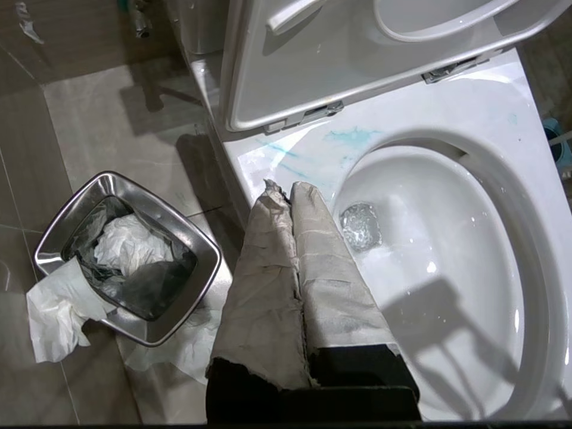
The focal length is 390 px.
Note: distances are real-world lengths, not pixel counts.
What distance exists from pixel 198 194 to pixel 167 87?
10.13 inches

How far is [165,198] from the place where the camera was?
32.69 inches

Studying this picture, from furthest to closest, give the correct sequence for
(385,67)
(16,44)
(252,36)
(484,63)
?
(16,44), (484,63), (385,67), (252,36)

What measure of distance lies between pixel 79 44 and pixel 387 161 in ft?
2.022

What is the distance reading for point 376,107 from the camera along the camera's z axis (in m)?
0.478

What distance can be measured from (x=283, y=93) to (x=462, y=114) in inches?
10.19

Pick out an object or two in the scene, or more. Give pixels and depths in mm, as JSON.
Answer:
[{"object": "glossy white toilet bowl", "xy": [543, 251], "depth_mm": 522}]

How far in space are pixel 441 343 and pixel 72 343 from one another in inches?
20.39

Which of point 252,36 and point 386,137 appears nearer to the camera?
point 252,36

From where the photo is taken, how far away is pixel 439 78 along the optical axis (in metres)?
0.493

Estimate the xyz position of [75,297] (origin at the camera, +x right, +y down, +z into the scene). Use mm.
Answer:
(-267, 105, 469)

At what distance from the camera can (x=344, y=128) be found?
46.5 centimetres

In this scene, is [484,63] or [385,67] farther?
[484,63]

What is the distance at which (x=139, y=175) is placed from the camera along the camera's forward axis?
0.826 m

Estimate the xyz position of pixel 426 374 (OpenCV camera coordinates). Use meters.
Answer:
(0.199, 0.229, 0.568)

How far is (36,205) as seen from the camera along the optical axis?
0.586m

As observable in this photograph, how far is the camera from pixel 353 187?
1.985 feet

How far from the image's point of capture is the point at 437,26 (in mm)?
378
